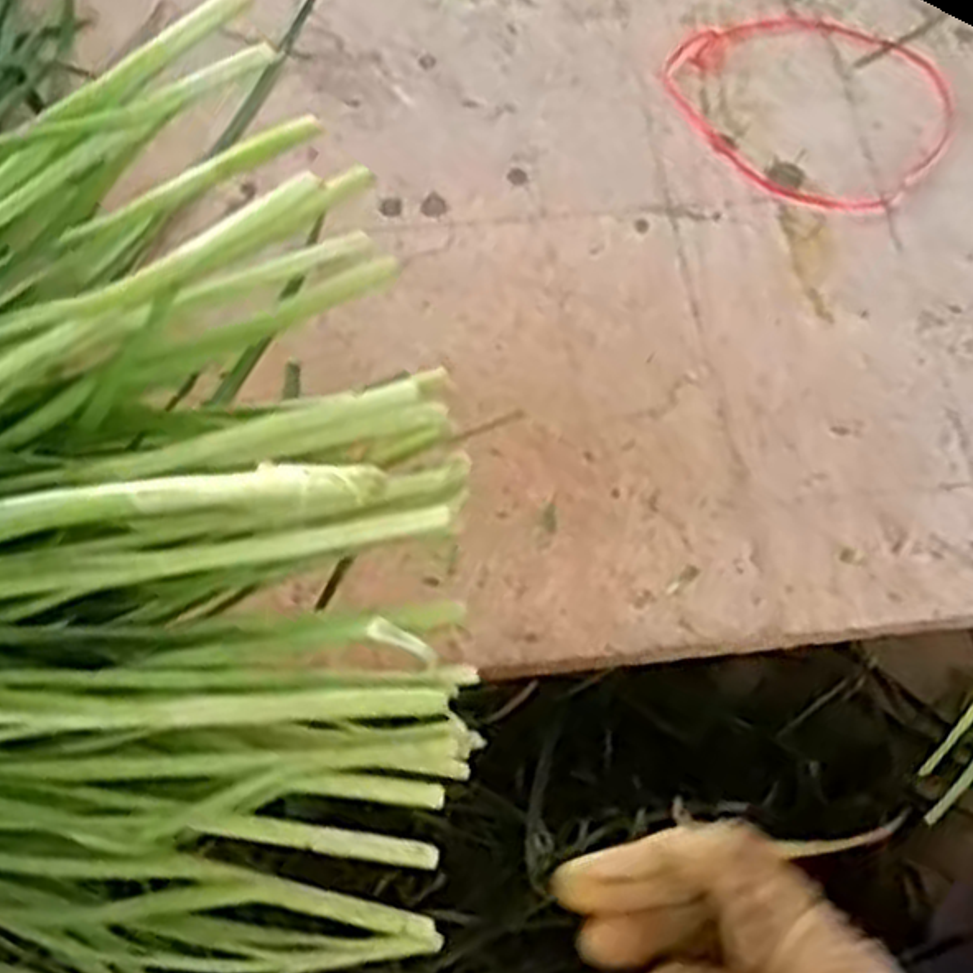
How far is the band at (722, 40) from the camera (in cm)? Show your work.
Endpoints: (666, 60), (942, 158)
Physical size ~ 13.5 cm
Size in pixels = sqrt((942 - 666)**2 + (158 - 60)**2) = 293 px
Focal length ~ 1280 px
Distance = focal length * physical size / size in pixels = 1280 * 13.5 / 293 = 59.0 cm
